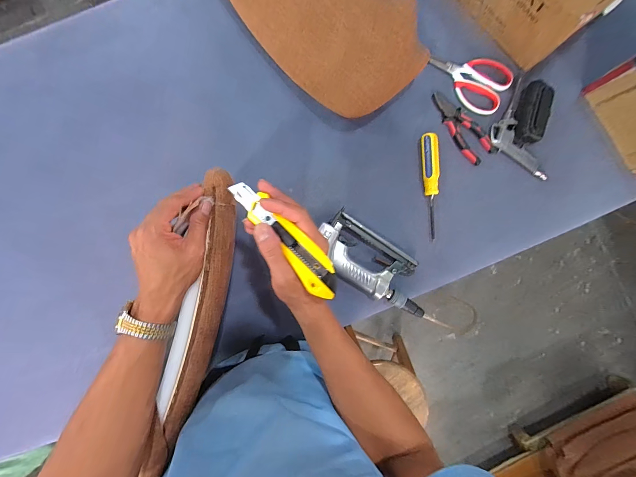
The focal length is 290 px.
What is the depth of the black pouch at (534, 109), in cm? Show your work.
Opposite edges: (541, 80), (522, 146)
Real size parallel to the image plane ≈ 13.1 cm
Size in pixels = sqrt((541 - 522)^2 + (146 - 80)^2) = 69 px
Distance = focal length * real size / size in pixels = 290 * 13.1 / 69 = 55.1 cm
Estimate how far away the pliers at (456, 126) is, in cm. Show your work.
Opposite edges: (437, 91), (488, 153)
Real size parallel to the image plane ≈ 15.3 cm
Size in pixels = sqrt((488 - 437)^2 + (153 - 91)^2) = 80 px
Distance = focal length * real size / size in pixels = 290 * 15.3 / 80 = 55.5 cm
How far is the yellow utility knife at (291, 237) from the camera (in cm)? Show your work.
Opposite edges: (239, 182), (334, 298)
Real size parallel to the image plane ≈ 16.1 cm
Size in pixels = sqrt((334 - 239)^2 + (298 - 182)^2) = 150 px
Distance = focal length * real size / size in pixels = 290 * 16.1 / 150 = 31.1 cm
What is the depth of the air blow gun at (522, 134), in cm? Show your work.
Opposite edges: (541, 79), (532, 176)
Real size parallel to the image plane ≈ 18.5 cm
Size in pixels = sqrt((541 - 532)^2 + (176 - 79)^2) = 97 px
Distance = focal length * real size / size in pixels = 290 * 18.5 / 97 = 55.3 cm
